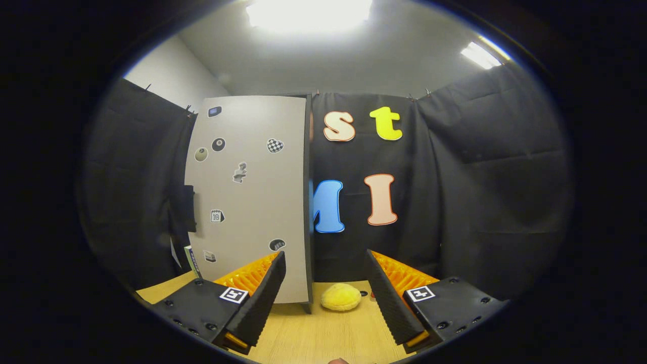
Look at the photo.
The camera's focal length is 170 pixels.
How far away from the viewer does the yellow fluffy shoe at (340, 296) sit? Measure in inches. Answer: 20.5
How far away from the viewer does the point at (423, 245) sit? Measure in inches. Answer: 30.8
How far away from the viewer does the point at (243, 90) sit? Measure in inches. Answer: 49.6
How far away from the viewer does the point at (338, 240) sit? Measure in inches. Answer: 35.3
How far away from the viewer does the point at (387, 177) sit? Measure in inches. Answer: 36.0
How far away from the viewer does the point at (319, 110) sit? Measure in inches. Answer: 38.7
